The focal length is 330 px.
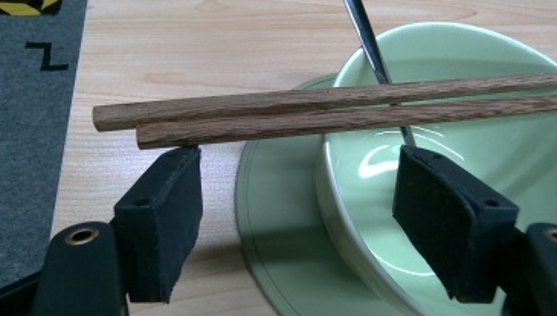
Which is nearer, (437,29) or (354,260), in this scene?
(354,260)

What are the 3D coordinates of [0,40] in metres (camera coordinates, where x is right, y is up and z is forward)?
(-0.761, 0.322, 0.868)

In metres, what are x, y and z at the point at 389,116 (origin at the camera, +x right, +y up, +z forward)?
(0.036, 0.013, 0.109)

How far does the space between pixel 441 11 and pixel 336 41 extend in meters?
0.095

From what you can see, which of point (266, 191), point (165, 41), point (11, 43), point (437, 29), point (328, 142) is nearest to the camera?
point (328, 142)

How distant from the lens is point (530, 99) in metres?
0.125

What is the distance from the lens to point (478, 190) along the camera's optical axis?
0.075 meters

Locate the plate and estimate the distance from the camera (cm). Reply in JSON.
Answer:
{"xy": [280, 219], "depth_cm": 16.1}

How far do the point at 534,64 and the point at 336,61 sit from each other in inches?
4.06

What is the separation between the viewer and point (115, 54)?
18.7 cm

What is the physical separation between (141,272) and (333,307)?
0.345 ft

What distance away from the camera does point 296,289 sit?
0.150m

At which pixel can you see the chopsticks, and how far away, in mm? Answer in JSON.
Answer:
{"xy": [341, 110], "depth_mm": 108}

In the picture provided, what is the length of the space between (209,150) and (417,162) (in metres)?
0.112

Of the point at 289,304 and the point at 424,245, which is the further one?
the point at 289,304

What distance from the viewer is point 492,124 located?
16.2 centimetres

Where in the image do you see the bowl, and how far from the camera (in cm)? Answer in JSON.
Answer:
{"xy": [530, 156], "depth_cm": 15.5}

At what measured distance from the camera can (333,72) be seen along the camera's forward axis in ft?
0.684

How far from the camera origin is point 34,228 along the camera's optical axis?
2.306 feet

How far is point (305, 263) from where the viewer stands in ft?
0.509
